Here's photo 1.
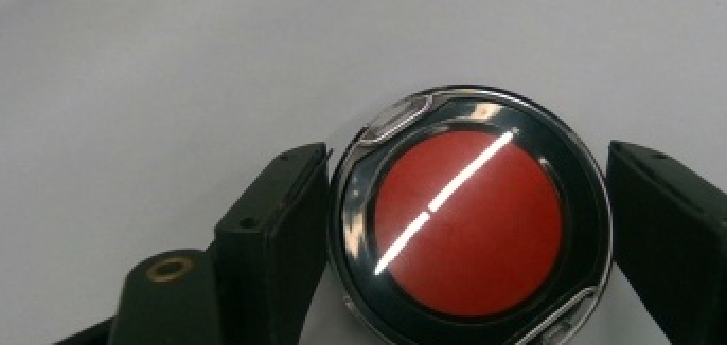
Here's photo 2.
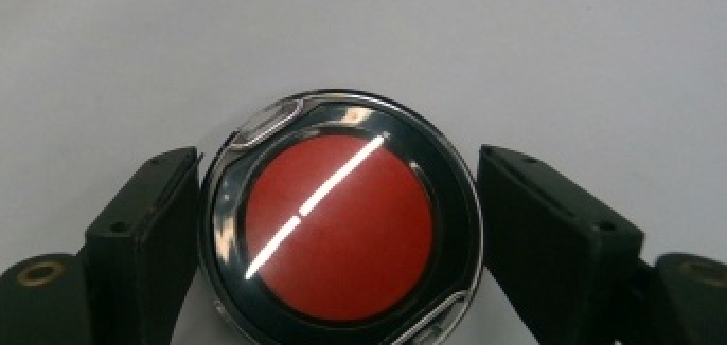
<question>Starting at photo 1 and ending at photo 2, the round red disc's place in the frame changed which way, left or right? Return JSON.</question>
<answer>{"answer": "left"}</answer>
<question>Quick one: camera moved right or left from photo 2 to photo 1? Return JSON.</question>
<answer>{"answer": "left"}</answer>
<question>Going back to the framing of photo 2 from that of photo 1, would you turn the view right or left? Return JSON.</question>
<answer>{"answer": "right"}</answer>
